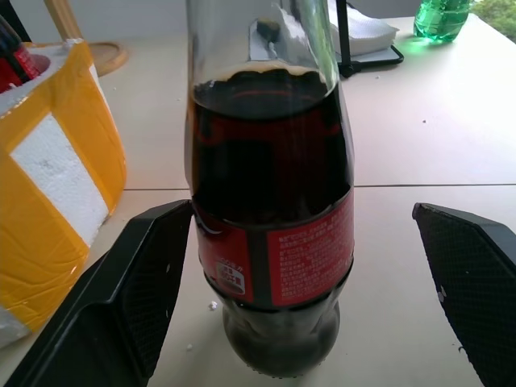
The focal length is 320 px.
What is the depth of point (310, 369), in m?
0.135
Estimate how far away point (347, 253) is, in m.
0.100
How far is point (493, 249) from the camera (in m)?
0.066
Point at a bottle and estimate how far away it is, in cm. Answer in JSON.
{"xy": [282, 215], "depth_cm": 7.7}
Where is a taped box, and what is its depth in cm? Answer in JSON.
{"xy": [63, 163], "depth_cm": 18.2}
